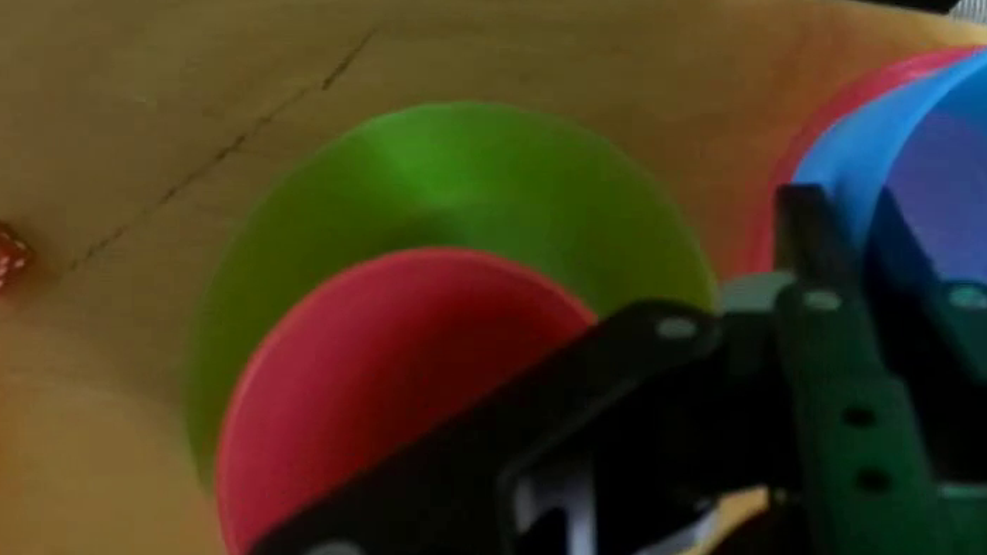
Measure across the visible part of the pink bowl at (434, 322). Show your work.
Actual size ≈ 6.3 cm
Edges: (216, 465), (518, 264)
Apparent size = sqrt((518 - 216)^2 + (465 - 264)^2) = 363 px
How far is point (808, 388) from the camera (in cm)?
10.1
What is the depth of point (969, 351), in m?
0.115
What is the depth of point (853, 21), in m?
0.296
